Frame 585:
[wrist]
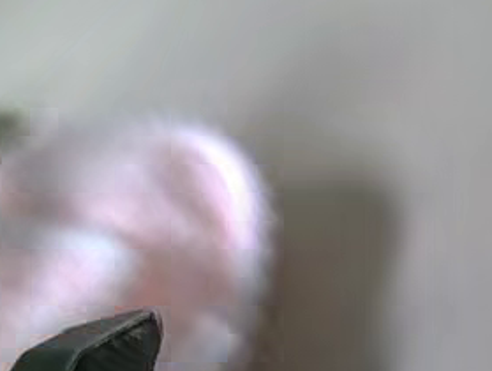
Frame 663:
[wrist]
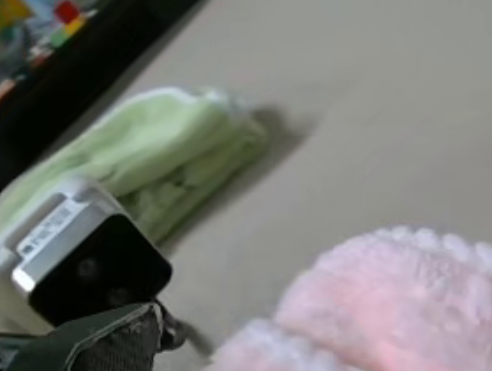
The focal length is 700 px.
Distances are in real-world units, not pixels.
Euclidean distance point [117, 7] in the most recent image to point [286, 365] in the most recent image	0.696 m
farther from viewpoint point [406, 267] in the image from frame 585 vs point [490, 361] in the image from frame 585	point [406, 267] in the image from frame 585
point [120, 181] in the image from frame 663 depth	0.399 m
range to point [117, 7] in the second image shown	0.841 m
